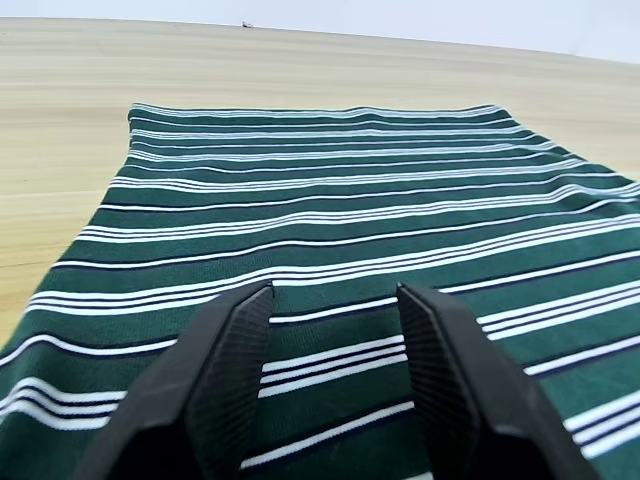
Question: Compare the spot at (268,292) with the spot at (494,308): which one is closer to the camera?
Answer: spot at (268,292)

Question: Compare the spot at (334,196) with the spot at (572,402): which one is closer to the camera?
Answer: spot at (572,402)

Question: Compare the spot at (349,112) with the spot at (443,344): which one is closer to the camera?
Answer: spot at (443,344)

Question: What's the camera depth reading for the spot at (597,294)? (Unit: cm) Leave out the unit.
Answer: 13.9

Question: Length of the straight line joining the spot at (494,308) and the spot at (443,344)? (Unit: cm) Leave out the unit.
Answer: 8.0

